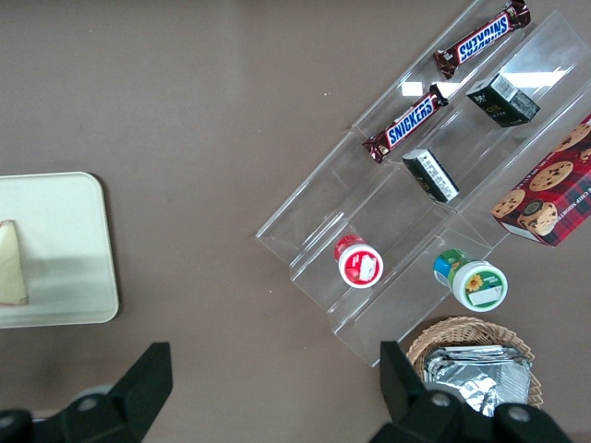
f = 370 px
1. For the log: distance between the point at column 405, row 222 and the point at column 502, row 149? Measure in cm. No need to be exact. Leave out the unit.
18
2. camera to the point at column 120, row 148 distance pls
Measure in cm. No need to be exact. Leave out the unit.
58
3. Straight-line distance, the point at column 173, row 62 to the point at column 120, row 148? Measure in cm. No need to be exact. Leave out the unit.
16
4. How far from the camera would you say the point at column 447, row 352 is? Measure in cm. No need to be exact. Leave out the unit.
59
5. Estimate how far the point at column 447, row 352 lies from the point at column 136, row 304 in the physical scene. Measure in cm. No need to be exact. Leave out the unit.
52
